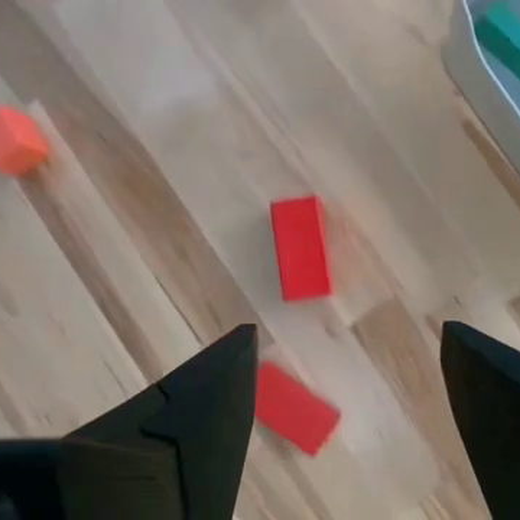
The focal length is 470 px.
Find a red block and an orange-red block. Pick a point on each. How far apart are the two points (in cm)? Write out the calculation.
Red block: pixel (296, 413), depth ≈ 29.2 cm
Orange-red block: pixel (5, 135), depth ≈ 29.3 cm
Offset in the image plane ≈ 25.5 cm
Depth offset = 29.3 - 29.2 = 0.1 cm
Straight-line distance = sqrt(offset in the image plane^2 + depth offset^2) = sqrt(25.5^2 + 0.1^2) = 25.5 cm
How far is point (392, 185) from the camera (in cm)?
30.5
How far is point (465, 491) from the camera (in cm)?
29.8
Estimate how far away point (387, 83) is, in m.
0.31
